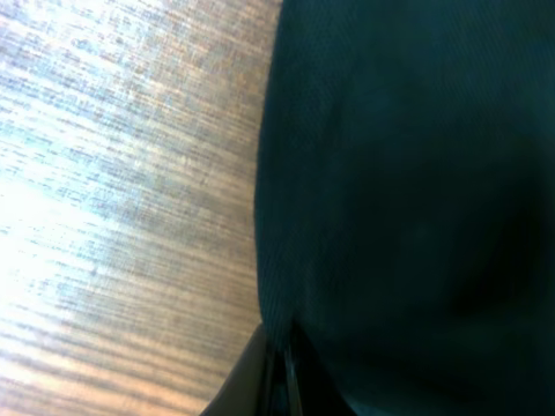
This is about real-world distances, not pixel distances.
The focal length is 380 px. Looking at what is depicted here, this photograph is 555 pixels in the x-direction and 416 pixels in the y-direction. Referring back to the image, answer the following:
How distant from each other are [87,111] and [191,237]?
0.037 meters

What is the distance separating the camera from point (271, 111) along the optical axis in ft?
0.278

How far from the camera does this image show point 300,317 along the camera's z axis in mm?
100

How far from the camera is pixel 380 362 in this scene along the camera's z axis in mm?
107

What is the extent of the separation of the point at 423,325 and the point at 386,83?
6.6cm

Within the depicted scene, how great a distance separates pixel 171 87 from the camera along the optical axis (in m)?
0.081

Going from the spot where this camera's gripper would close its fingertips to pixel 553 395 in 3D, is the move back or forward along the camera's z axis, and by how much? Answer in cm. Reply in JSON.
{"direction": "forward", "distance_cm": 2.3}

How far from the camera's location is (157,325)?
0.339 ft

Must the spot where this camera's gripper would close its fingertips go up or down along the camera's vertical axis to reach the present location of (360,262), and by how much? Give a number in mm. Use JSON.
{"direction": "up", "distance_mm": 20}

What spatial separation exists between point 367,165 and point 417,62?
0.025 meters

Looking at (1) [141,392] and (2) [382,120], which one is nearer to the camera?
(2) [382,120]

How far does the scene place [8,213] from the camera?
89 mm

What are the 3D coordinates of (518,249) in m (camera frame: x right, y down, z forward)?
(0.065, 0.011, 0.099)

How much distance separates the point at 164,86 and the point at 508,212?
9.0 cm

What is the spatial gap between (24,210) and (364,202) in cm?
8.1

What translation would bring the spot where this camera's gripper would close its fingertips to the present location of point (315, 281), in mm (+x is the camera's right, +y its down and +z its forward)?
(9, -15, 3)

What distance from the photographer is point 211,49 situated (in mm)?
79

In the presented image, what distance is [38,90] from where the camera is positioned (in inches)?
3.13

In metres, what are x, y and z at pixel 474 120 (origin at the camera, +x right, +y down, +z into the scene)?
(0.047, -0.021, 0.087)

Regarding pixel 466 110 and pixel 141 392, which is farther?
pixel 141 392

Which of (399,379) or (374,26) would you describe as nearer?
(374,26)

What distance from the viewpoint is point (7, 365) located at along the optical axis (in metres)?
0.104

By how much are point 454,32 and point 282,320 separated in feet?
0.262

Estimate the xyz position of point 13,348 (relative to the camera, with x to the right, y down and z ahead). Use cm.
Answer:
(-7.2, 3.8, 10.2)

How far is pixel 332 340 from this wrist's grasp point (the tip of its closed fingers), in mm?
16
